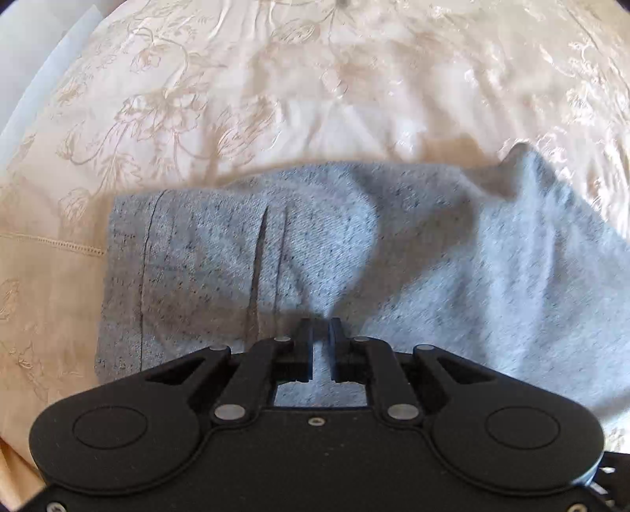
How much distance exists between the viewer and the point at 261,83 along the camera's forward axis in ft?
0.594

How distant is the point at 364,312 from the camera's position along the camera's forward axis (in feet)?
0.458

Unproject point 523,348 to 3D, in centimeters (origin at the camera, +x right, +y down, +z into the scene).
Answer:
(13.1, 5.8, 14.8)

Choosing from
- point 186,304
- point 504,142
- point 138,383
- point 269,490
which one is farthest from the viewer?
point 504,142

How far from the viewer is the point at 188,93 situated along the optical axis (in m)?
0.176

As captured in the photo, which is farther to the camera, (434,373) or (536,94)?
(536,94)

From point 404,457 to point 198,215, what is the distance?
136 millimetres

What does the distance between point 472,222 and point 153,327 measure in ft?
0.572

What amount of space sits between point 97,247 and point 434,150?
0.238m

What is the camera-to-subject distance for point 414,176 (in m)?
0.149

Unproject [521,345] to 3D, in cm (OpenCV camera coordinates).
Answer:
(12.8, 5.6, 14.7)

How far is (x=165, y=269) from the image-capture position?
0.440ft

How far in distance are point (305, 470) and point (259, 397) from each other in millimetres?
25

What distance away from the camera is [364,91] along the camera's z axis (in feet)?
0.597

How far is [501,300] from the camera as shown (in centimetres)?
14.2

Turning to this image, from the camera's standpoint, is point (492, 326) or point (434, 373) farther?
point (492, 326)

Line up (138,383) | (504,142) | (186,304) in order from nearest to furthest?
(138,383), (186,304), (504,142)

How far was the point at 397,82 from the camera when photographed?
184 millimetres

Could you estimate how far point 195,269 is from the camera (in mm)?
136

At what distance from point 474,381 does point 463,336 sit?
75 millimetres

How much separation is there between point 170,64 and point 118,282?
185 mm

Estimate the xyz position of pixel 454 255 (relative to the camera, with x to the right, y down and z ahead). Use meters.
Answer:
(0.069, -0.001, 0.137)

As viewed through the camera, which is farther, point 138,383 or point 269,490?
point 138,383
